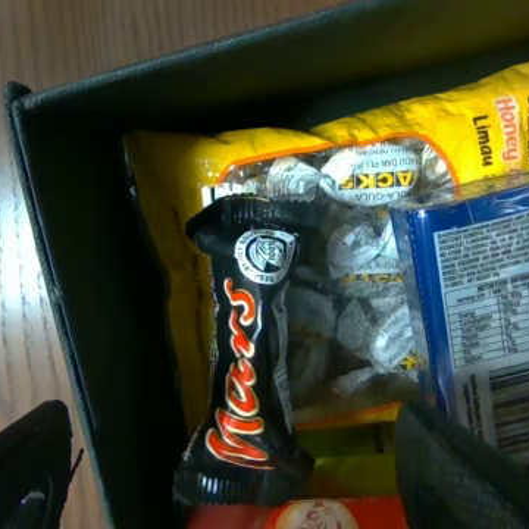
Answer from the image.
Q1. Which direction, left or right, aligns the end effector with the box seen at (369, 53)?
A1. right

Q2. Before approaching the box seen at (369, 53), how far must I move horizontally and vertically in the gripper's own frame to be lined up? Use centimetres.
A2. 3.5 centimetres to the right, 6.9 centimetres up

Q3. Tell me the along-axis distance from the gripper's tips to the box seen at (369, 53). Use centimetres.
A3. 5.6 centimetres

